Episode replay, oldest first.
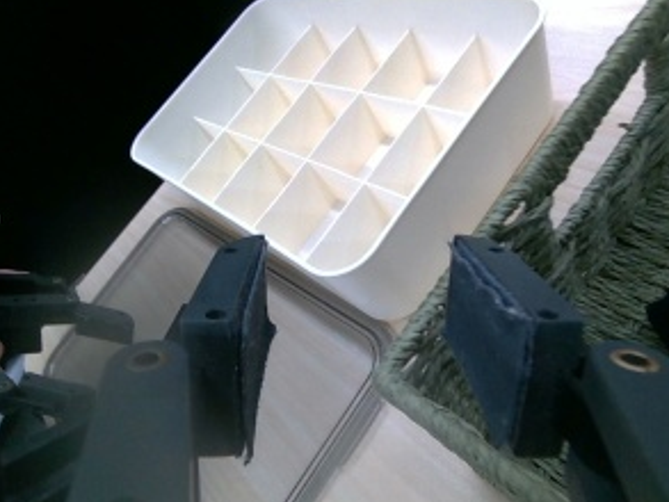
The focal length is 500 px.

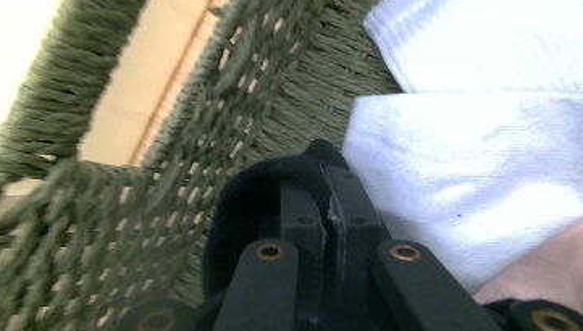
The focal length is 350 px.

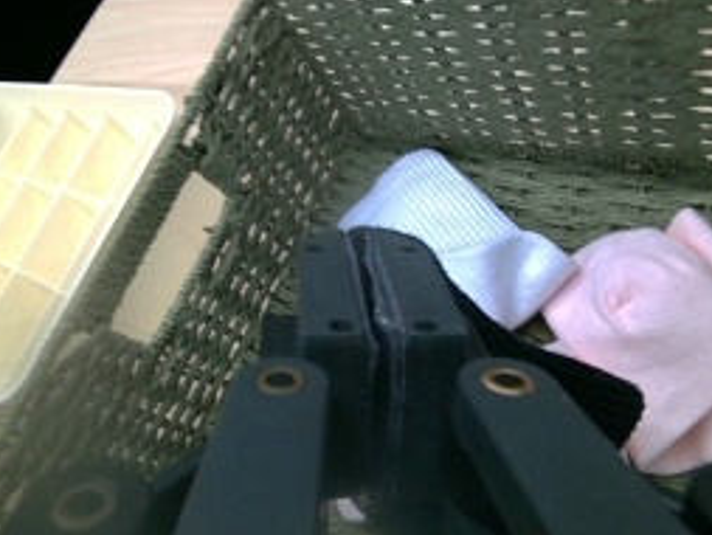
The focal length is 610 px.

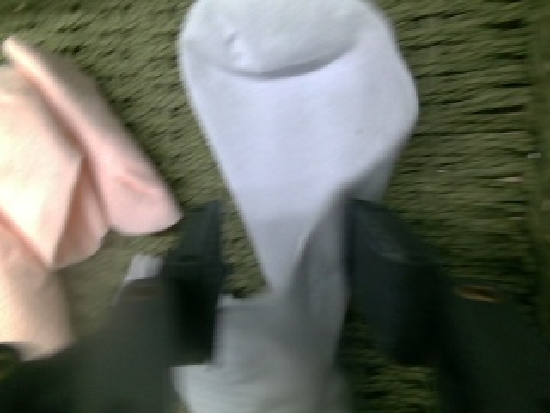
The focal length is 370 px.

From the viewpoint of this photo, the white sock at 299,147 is 5.5 in away.
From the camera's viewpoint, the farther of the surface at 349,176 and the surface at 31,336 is the surface at 31,336.
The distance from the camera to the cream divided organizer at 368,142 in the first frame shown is 14.6 in.
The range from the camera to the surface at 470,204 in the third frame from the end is 4.6 in.
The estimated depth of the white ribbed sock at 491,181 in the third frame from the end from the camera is 4.5 in.
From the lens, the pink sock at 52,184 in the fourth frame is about 5.4 in away.
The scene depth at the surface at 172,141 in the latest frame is 6.3 in.
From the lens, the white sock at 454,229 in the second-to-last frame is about 10.8 in away.
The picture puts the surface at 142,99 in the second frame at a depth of 7.8 in.
